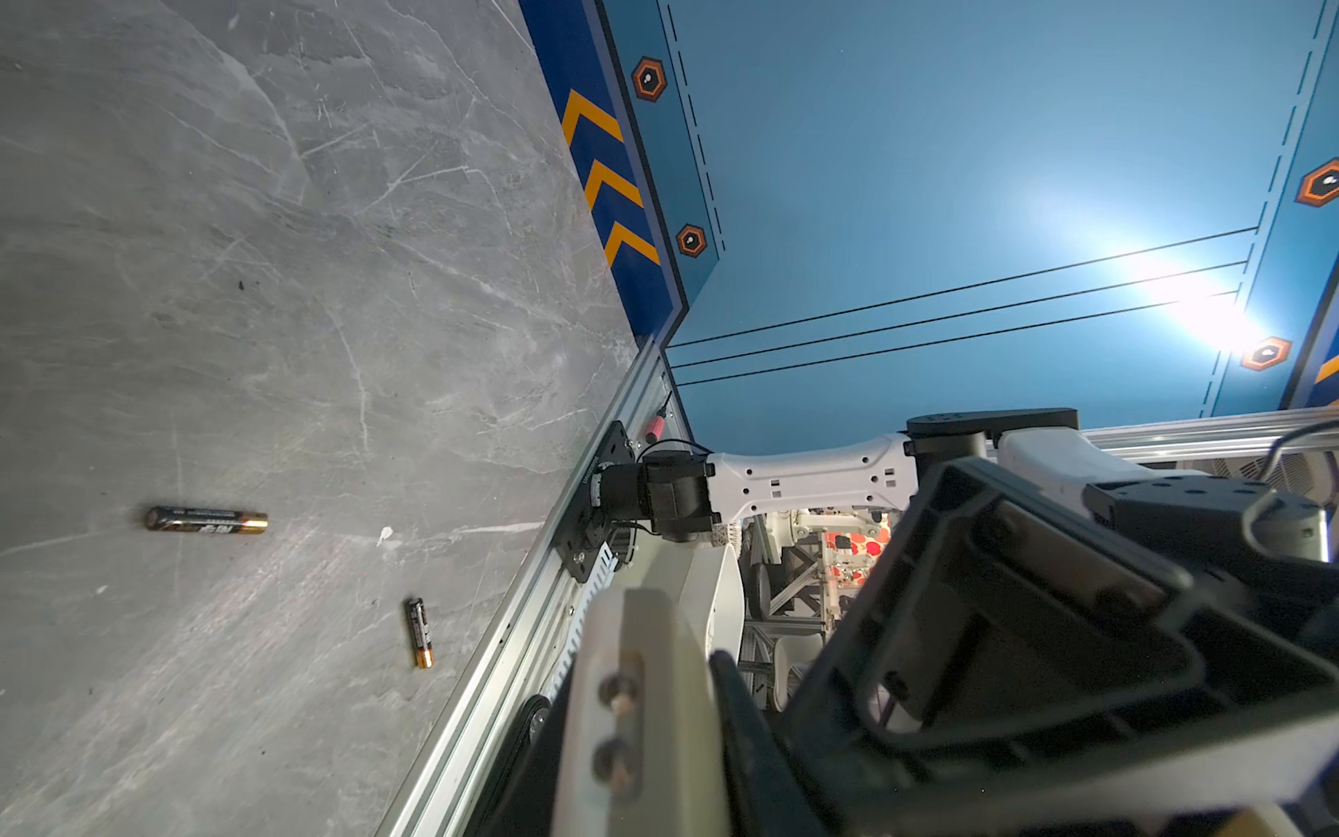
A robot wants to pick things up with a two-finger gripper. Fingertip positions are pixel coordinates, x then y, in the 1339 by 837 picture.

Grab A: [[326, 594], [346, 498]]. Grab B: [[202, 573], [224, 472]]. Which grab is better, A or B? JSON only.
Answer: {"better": "B", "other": "misses"}

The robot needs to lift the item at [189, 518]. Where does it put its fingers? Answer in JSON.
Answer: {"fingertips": [[197, 559], [215, 485]]}

